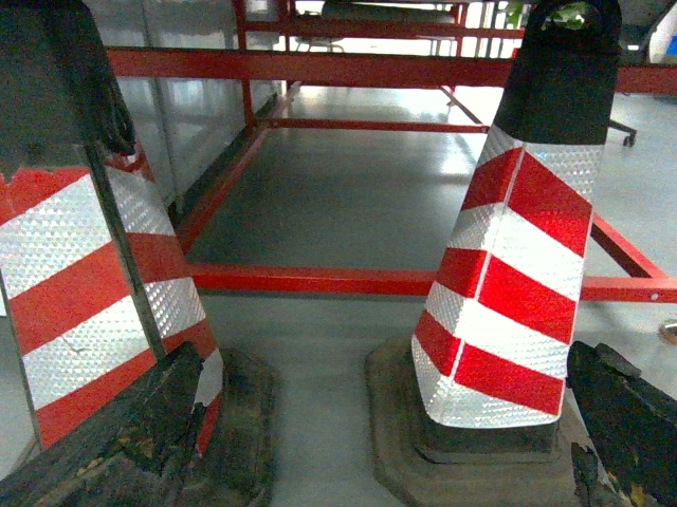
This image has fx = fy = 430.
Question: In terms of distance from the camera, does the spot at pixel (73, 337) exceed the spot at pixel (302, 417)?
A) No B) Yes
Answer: A

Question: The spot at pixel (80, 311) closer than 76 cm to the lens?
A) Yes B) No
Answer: A

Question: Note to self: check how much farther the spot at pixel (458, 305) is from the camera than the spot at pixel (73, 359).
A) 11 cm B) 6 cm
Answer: A

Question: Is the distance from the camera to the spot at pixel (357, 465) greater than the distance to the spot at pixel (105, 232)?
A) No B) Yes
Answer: B

